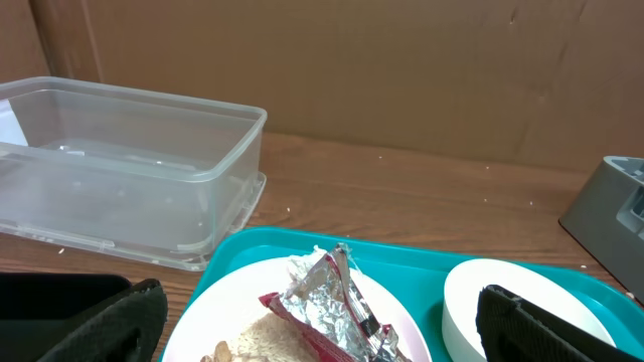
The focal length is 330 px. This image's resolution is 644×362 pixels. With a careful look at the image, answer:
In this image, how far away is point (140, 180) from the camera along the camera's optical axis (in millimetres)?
265

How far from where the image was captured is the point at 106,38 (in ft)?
1.84

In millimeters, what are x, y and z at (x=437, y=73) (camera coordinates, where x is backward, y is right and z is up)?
(-548, 192, 182)

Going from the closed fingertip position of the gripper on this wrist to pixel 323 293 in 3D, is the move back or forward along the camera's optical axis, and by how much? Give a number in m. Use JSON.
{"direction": "forward", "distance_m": 0.134}

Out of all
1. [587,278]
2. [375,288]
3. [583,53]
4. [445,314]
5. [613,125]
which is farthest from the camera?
[613,125]

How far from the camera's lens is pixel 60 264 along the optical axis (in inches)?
11.74

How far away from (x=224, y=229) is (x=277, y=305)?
5.53 inches

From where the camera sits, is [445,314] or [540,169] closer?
[445,314]

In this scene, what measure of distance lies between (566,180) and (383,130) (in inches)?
13.41

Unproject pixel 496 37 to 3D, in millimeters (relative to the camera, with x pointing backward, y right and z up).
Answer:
(-515, 276, 229)

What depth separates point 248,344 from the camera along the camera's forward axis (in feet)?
0.79

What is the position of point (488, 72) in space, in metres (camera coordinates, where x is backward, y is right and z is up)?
(-0.541, 0.276, 0.182)

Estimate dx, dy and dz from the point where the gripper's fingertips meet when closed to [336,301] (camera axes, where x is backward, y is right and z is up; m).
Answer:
(-0.126, 0.010, -0.047)

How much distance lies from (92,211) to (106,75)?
0.41 meters

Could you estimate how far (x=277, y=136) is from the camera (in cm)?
60.2

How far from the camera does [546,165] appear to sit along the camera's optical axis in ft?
2.02

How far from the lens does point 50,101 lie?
1.413ft

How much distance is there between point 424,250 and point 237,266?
0.638 ft

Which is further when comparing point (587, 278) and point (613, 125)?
point (613, 125)

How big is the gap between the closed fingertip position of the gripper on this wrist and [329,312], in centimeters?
13.3

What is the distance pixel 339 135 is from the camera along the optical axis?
0.61m

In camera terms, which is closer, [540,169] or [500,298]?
[500,298]

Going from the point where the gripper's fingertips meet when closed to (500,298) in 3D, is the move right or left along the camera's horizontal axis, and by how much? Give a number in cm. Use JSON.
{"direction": "right", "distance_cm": 4.7}

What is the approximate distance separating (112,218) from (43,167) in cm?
6.7

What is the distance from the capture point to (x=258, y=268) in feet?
0.96

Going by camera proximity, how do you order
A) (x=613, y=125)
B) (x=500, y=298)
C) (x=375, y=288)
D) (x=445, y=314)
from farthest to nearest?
(x=613, y=125)
(x=375, y=288)
(x=445, y=314)
(x=500, y=298)

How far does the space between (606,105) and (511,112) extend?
0.513 feet
